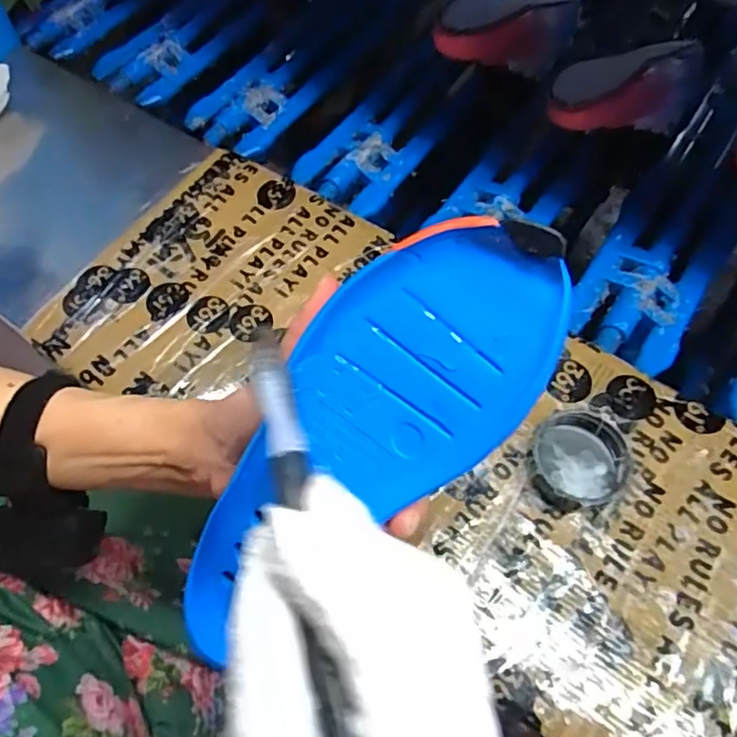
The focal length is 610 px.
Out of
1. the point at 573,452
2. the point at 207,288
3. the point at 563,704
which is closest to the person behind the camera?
the point at 563,704

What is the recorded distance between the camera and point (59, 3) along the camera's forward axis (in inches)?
26.91

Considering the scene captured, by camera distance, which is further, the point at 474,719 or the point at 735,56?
the point at 735,56

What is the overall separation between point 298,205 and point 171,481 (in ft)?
0.914

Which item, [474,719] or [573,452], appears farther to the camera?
[573,452]

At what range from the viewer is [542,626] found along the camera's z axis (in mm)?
375

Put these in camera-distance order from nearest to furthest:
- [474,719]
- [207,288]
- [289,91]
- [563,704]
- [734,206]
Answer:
[474,719] < [563,704] < [207,288] < [734,206] < [289,91]

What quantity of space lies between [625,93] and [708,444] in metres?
0.273

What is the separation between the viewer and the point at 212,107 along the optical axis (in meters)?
0.618

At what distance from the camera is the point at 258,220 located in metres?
0.514

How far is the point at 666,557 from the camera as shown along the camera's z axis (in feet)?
1.304

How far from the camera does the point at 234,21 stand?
0.701m

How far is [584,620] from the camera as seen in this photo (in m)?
0.378

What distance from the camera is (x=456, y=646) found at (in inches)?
8.22

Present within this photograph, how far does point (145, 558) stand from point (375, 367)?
297 mm

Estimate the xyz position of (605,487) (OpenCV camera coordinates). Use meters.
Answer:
(0.153, 0.077, 0.411)

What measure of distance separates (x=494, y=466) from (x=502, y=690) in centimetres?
13.2

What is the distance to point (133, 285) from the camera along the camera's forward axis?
0.483 m

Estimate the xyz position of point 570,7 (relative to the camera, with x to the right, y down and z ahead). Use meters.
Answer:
(0.202, -0.365, 0.618)

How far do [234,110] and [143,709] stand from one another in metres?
0.535

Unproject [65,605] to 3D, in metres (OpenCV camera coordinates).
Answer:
(-0.203, 0.158, 0.399)

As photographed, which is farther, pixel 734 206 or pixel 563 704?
pixel 734 206

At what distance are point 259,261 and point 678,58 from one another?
0.429 m
